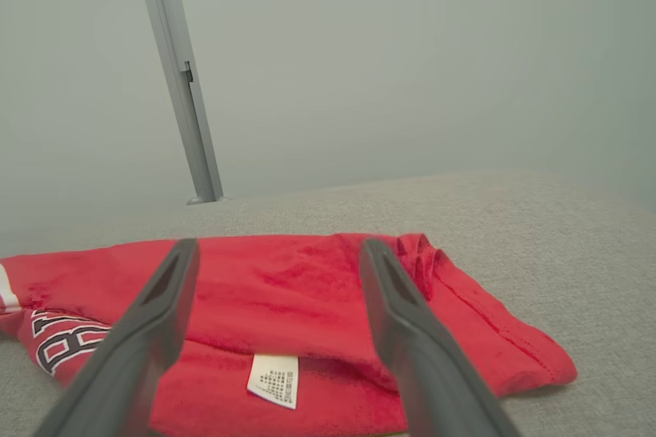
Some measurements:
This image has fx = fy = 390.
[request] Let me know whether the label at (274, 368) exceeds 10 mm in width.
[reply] Yes.
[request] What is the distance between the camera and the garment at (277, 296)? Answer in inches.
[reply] 9.8
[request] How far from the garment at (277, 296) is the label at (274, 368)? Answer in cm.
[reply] 5.0
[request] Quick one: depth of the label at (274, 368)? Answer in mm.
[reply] 208
